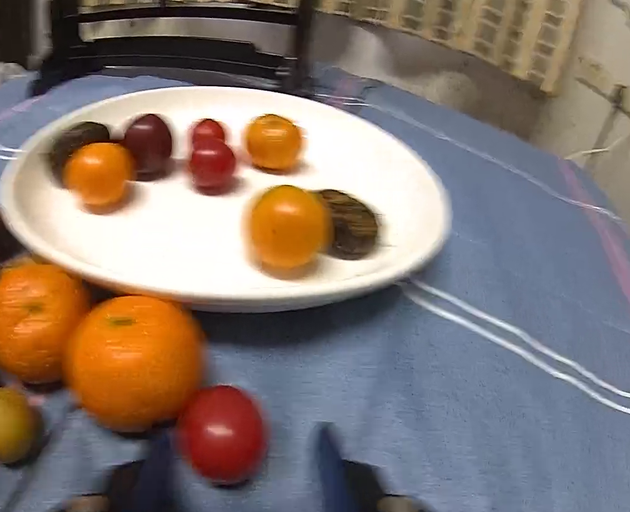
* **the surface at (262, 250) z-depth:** 16 cm.
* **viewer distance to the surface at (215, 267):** 17 cm.
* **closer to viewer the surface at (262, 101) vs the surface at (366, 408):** The surface at (366, 408).
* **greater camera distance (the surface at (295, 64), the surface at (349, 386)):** The surface at (295, 64).
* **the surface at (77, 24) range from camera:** 41 cm.
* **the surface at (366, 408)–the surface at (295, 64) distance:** 35 cm.
